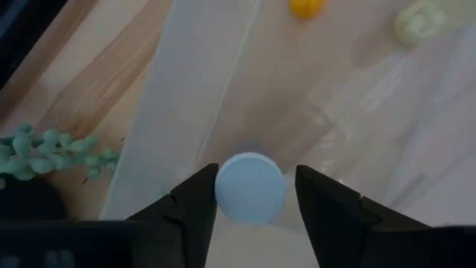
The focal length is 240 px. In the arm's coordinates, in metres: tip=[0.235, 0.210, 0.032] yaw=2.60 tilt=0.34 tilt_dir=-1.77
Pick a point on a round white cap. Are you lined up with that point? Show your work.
Round white cap: pixel (250, 188)
Going straight down, the gripper lands at: (262, 178)
Offset right in the picture ≈ -0.004 m
Offset up in the picture ≈ 0.001 m
Picture right, in the arm's axes = (cos(yaw), sin(yaw)) = (cos(2.60), sin(2.60)) = (-0.857, 0.516)
Picture up, in the arm's axes = (-sin(yaw), cos(yaw)) = (-0.516, -0.857)
Move = offset right × picture right + offset up × picture up = -0.004 × (-0.857, 0.516) + 0.001 × (-0.516, -0.857) = (0.003, -0.003) m
Target = tip + move = (0.235, 0.210) + (0.003, -0.003) = (0.238, 0.207) m
Length of the move = √(0.003² + (-0.003)²) = 0.004 m
Lined up (within 0.02 m)? 0.004 < 0.02, so yes
